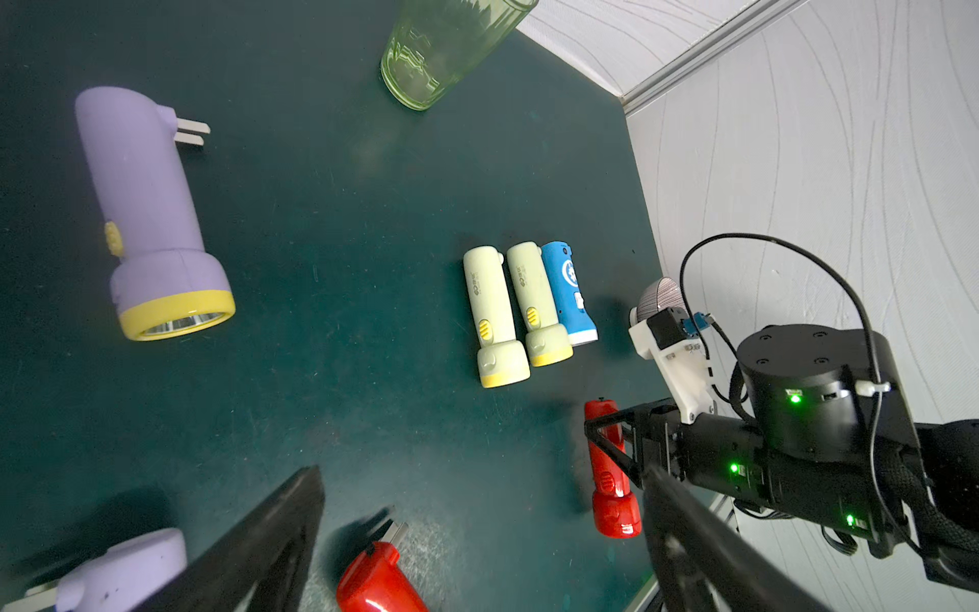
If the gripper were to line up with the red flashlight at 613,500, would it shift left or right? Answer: Confirmed: right.
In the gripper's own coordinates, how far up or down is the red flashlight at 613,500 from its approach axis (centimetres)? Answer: Move 22.7 centimetres down.
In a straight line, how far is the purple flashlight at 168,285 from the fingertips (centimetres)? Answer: Looks like 17.5 centimetres.
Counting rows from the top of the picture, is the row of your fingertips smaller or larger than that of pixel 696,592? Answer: The row number is smaller for the fingertips.
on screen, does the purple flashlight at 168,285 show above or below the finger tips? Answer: In the photo, the purple flashlight at 168,285 is above the finger tips.
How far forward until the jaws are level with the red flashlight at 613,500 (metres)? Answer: 0.149 metres from the fingertips.
